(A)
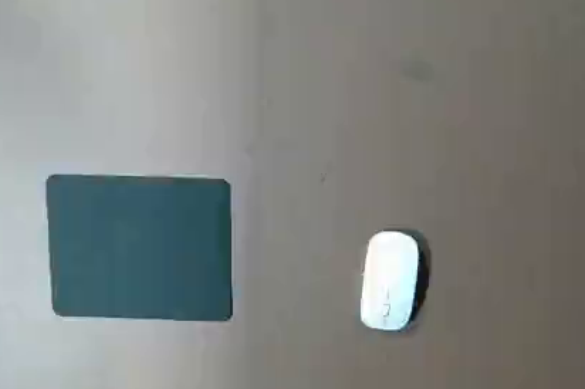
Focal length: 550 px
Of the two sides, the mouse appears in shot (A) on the right.
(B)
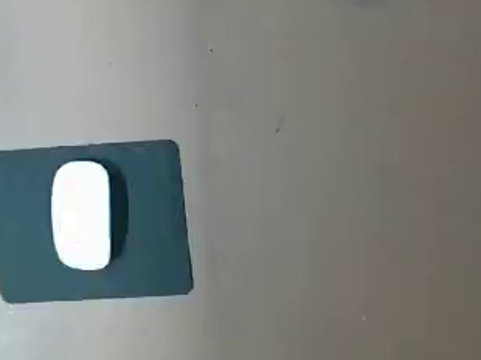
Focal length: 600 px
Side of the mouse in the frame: left.
